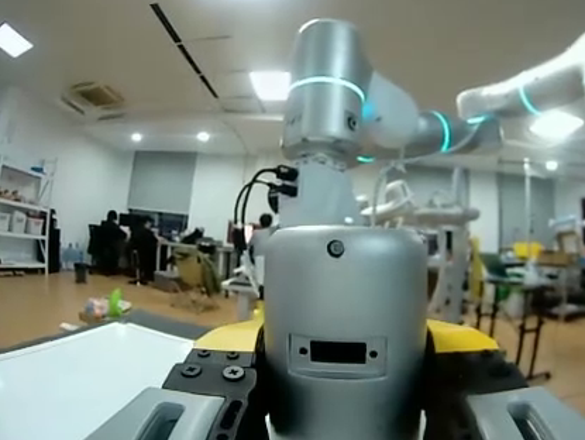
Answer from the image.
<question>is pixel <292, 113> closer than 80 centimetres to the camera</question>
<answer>yes</answer>
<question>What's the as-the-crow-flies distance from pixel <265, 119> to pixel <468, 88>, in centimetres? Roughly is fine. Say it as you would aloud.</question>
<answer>two hundred fifty-eight centimetres</answer>
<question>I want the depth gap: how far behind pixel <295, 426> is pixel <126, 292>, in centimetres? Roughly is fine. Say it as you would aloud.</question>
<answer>three hundred fifty-nine centimetres</answer>
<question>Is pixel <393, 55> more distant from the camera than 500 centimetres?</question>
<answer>no</answer>
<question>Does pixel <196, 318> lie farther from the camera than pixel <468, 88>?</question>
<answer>yes</answer>
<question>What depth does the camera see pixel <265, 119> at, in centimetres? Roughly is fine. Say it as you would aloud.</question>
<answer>three hundred eighty-six centimetres</answer>
